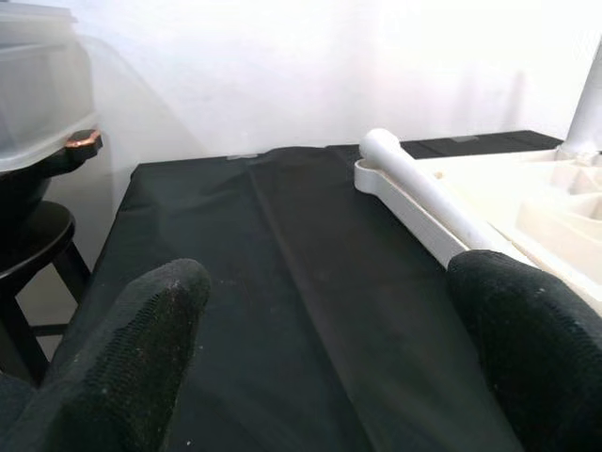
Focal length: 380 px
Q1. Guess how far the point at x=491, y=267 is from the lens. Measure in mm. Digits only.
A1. 88

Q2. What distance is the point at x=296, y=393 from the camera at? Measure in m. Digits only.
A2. 0.274

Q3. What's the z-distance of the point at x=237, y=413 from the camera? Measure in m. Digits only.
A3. 0.259

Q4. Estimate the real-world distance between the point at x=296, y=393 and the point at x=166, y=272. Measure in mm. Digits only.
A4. 217

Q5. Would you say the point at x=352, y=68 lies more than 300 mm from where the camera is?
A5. yep

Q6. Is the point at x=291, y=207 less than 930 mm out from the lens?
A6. yep

